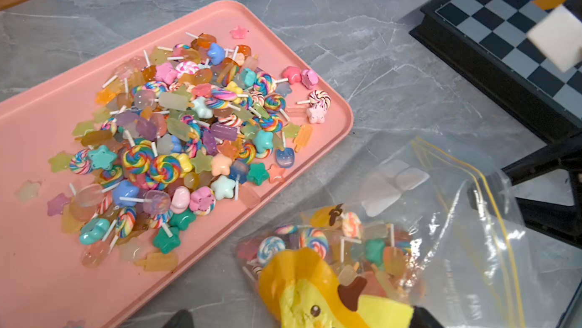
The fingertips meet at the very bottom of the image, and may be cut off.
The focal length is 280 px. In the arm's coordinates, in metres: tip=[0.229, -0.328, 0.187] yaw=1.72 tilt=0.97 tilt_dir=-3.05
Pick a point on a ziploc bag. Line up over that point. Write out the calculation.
Ziploc bag: at (324, 291)
Spot straight below the gripper: (289, 327)
Gap right in the image ≈ 0.024 m
Gap up in the image ≈ 0.022 m
Image right, in the arm's axes = (cos(yaw), sin(yaw)) = (cos(1.72), sin(1.72)) = (-0.149, 0.989)
Image up, in the arm's axes = (-sin(yaw), cos(yaw)) = (-0.989, -0.149)
Move = gap right · image right + gap up · image up = 0.024 · (-0.149, 0.989) + 0.022 · (-0.989, -0.149) = (-0.025, 0.020) m
Target = tip + move = (0.229, -0.328) + (-0.025, 0.020) = (0.204, -0.308) m
Distance to move = √((-0.025)² + 0.020²) = 0.032 m
Lined up to begin with (within 0.02 m)? 0.032 ≥ 0.02, so no
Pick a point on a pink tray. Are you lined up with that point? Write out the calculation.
Pink tray: at (30, 288)
Spot straight below the gripper: (289, 327)
Gap right in the image ≈ -0.216 m
Gap up in the image ≈ 0.028 m
Image right, in the arm's axes = (cos(yaw), sin(yaw)) = (cos(1.72), sin(1.72)) = (-0.149, 0.989)
Image up, in the arm's axes = (-sin(yaw), cos(yaw)) = (-0.989, -0.149)
Move = gap right · image right + gap up · image up = -0.216 · (-0.149, 0.989) + 0.028 · (-0.989, -0.149) = (0.004, -0.218) m
Target = tip + move = (0.229, -0.328) + (0.004, -0.218) = (0.233, -0.546) m
Distance to move = √(0.004² + (-0.218)²) = 0.218 m
Lined up (within 0.02 m)? 0.218 ≥ 0.02, so no
